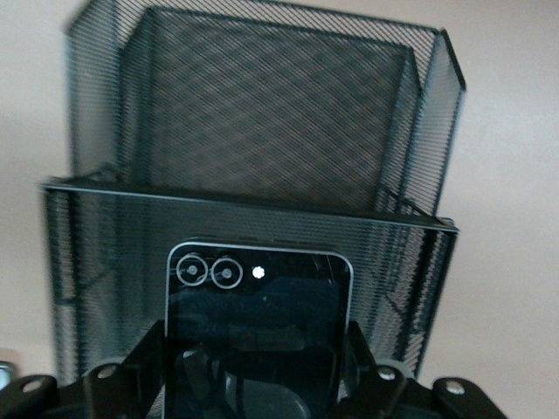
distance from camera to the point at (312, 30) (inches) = 12.2
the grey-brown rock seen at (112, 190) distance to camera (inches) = grey-brown rock not found
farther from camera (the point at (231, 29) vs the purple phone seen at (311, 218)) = purple phone not found
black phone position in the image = (258, 335)
